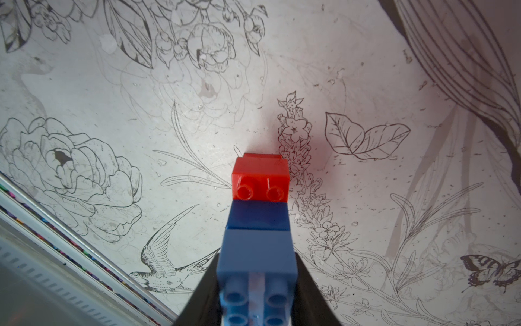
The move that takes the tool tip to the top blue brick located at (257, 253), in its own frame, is 0.0 centimetres to the right, 2.0 centimetres up and 0.9 centimetres back.
